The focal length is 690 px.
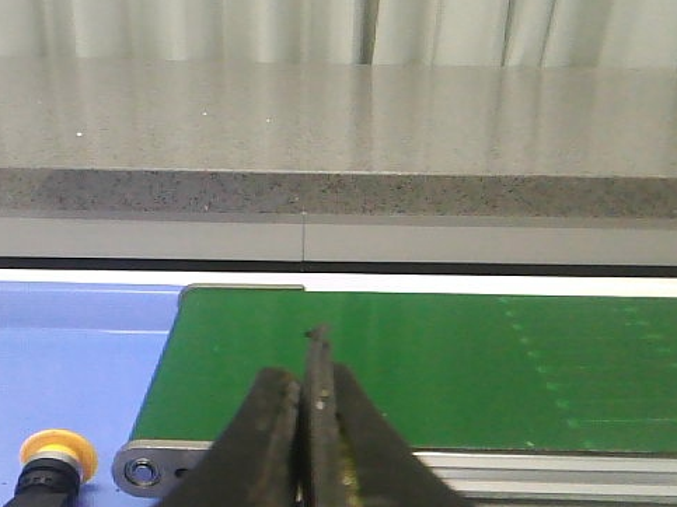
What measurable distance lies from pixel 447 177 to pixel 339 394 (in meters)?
0.507

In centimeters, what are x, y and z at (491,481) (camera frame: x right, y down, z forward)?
(6.7, 10.0, 30.9)

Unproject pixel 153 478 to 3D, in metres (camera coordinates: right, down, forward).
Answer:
(-0.081, 0.098, 0.298)

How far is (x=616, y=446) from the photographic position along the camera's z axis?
1.022ft

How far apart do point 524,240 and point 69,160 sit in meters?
0.407

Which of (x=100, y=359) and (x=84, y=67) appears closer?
(x=100, y=359)

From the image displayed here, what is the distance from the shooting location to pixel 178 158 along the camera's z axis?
1.997 feet

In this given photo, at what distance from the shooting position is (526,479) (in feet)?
1.015

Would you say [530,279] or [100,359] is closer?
[100,359]

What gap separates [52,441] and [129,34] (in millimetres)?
890

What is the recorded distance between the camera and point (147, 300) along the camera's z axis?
49.9cm

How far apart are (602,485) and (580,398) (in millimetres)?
45

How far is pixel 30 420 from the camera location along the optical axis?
16.08 inches

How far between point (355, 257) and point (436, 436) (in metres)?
0.322

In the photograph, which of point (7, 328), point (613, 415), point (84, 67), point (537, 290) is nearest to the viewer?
point (613, 415)

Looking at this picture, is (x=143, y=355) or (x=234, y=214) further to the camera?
(x=234, y=214)

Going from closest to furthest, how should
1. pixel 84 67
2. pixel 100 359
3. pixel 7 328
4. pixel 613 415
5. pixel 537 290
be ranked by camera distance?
pixel 613 415 < pixel 100 359 < pixel 7 328 < pixel 537 290 < pixel 84 67

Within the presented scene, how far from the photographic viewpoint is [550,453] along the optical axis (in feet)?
1.008

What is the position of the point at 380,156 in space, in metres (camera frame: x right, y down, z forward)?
(0.038, -0.090, 0.634)

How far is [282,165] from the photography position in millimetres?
601

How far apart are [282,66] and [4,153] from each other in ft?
1.836

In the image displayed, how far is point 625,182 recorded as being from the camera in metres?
0.592

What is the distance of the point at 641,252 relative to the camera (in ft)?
2.048
